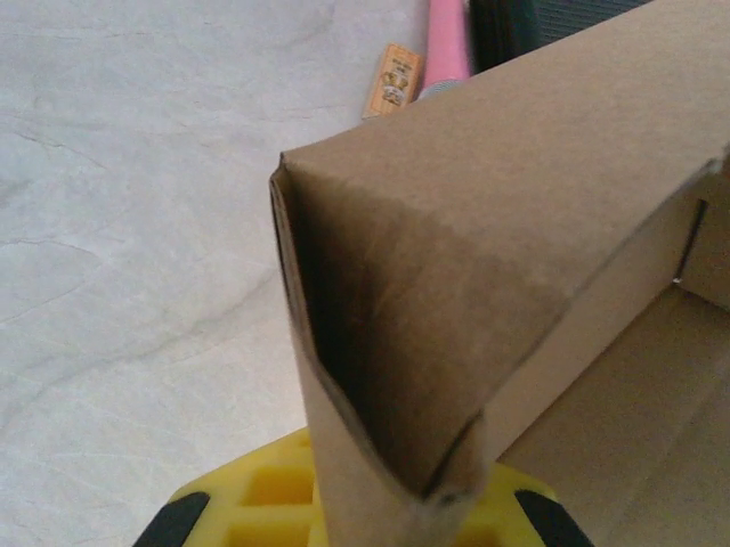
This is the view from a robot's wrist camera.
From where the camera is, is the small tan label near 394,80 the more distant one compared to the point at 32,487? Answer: yes
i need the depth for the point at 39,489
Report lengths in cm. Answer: 24.9 cm
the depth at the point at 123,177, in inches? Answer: 10.9 in
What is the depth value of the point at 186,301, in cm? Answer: 28.3 cm
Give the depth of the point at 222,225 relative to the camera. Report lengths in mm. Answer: 294 mm
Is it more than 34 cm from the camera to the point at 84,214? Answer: no
